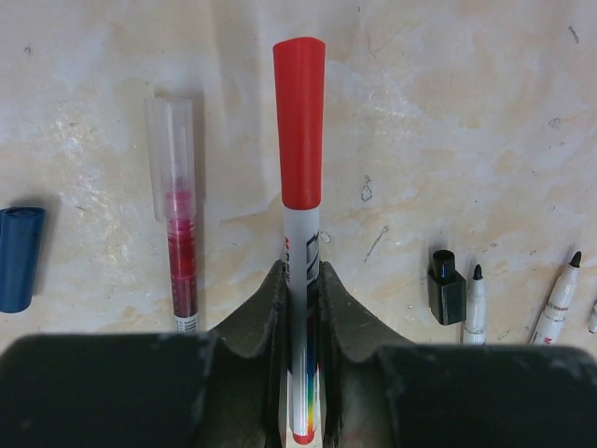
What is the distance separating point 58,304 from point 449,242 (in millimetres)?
165

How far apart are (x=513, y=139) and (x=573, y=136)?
26 millimetres

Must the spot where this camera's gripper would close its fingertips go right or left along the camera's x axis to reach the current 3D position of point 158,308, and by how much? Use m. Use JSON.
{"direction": "left", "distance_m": 0.062}

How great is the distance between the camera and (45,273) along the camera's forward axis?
139mm

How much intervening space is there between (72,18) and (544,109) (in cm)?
16.5

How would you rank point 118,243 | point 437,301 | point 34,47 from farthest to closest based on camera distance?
point 437,301
point 118,243
point 34,47

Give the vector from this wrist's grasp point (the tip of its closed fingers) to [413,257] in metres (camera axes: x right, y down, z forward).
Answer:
(0.047, -0.005, 0.010)

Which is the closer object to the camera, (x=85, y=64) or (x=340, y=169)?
(x=85, y=64)

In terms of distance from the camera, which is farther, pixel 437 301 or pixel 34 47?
pixel 437 301

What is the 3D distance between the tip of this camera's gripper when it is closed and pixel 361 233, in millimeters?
28

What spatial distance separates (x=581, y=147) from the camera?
148mm

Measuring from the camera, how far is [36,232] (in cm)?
12.4

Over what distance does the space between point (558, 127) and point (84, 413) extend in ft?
0.568

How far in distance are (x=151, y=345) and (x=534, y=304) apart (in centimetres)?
19.9

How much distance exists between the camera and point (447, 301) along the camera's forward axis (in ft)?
0.514

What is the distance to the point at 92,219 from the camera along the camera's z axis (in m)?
0.133

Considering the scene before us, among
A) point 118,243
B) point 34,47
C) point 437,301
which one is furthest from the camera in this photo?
point 437,301

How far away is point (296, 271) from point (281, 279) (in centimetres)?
1.5

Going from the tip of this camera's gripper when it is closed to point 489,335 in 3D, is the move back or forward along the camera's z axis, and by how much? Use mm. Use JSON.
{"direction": "forward", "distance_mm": 38}

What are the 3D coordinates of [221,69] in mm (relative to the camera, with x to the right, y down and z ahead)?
(-27, -50, 118)

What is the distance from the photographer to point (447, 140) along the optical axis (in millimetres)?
139

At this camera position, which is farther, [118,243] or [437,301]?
[437,301]

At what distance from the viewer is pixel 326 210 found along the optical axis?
0.144 metres

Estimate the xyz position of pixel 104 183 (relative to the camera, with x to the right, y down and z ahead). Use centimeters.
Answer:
(-7.0, -1.5, 12.8)

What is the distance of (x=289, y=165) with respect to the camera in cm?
9.4

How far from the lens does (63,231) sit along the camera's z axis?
133mm

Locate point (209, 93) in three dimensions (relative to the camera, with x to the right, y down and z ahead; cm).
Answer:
(-3.1, -4.3, 12.1)
